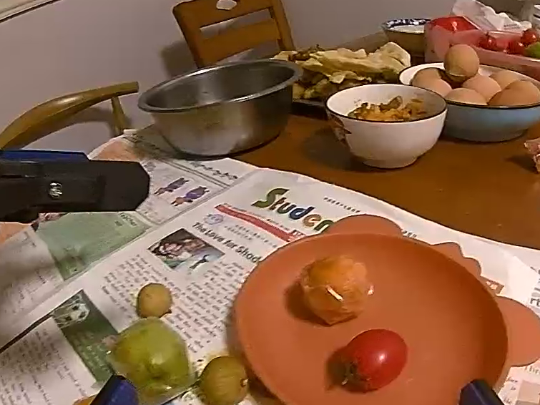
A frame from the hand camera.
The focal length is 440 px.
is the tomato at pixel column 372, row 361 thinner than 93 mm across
Yep.
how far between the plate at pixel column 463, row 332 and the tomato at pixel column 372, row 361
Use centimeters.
6.3
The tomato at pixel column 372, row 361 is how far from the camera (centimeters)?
20.4
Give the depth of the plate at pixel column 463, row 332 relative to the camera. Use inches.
9.1
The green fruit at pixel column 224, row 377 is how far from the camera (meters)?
0.208
